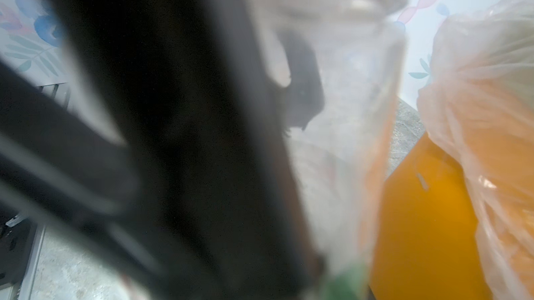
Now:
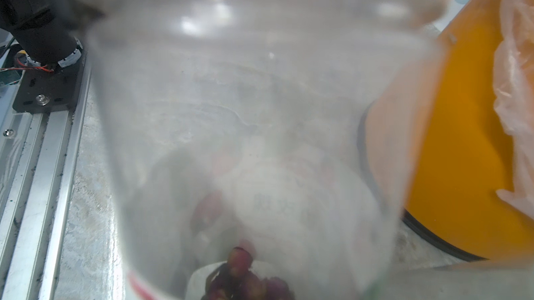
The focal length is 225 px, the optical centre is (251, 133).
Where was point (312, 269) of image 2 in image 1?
moved
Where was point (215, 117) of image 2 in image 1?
hidden
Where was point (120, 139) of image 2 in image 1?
out of view
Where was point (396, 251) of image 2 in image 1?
out of view
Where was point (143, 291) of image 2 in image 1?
moved
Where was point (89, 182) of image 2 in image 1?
out of view
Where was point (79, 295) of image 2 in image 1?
out of view
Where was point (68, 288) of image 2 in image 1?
out of view
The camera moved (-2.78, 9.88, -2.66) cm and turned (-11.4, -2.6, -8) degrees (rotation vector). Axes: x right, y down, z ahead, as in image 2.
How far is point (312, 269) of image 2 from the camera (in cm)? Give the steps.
In image 1: it moved, so can't triangulate
Depth by eye ~ 8.3 cm
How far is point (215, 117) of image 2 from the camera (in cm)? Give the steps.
In image 1: hidden, so can't triangulate
Depth by eye ~ 26.3 cm
